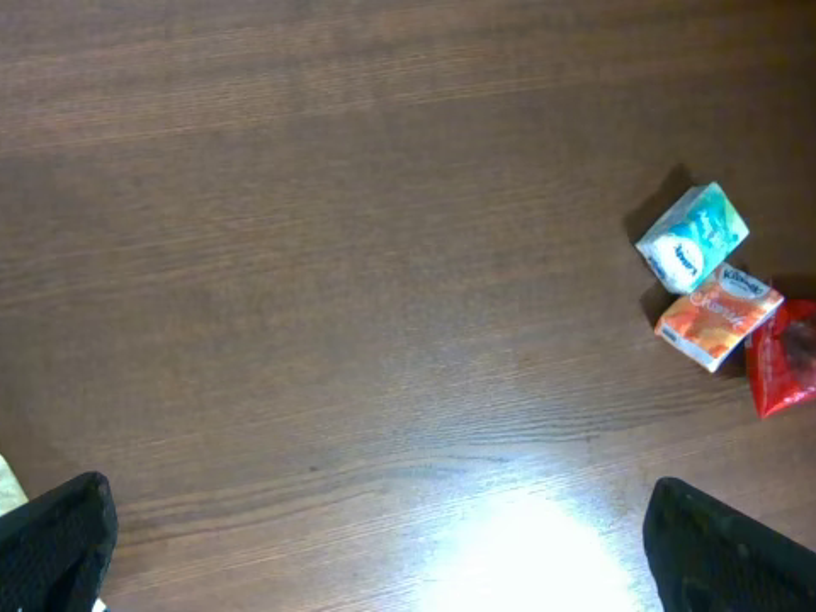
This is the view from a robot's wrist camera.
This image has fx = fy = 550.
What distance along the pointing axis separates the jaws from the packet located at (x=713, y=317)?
30.3cm
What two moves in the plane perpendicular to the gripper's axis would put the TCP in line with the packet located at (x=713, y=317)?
Right: 25.2cm, down: 11.0cm
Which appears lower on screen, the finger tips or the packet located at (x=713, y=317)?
The finger tips
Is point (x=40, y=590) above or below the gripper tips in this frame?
Below
